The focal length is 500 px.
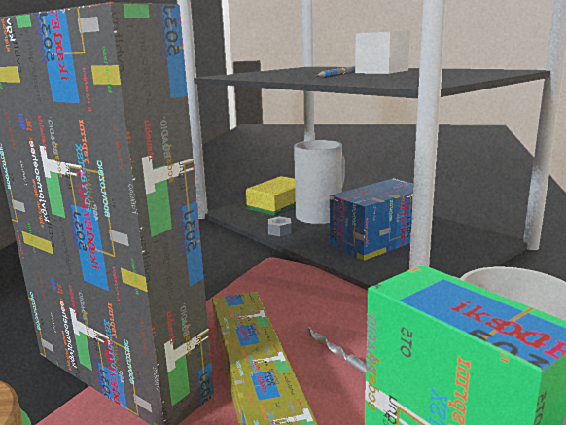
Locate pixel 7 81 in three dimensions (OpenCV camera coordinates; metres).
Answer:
(-0.201, -0.096, 0.356)

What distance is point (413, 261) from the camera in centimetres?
49.5

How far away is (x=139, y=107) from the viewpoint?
29.6cm

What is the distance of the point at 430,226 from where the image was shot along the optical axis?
0.48 m

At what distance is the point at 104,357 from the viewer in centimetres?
38.7

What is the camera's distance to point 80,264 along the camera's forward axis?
0.37 m

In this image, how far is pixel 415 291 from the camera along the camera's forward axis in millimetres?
244

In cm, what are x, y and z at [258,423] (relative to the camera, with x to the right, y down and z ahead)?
(-1.6, 13.7, 32.8)

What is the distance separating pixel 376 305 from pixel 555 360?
78 millimetres

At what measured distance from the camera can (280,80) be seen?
0.63 metres

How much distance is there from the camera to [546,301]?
40.0 cm

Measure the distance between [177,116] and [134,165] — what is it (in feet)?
0.15

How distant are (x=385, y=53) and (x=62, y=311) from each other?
0.49 m

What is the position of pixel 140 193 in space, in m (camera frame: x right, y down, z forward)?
(-0.088, -0.012, 0.308)

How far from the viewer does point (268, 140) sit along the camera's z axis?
141.9 centimetres
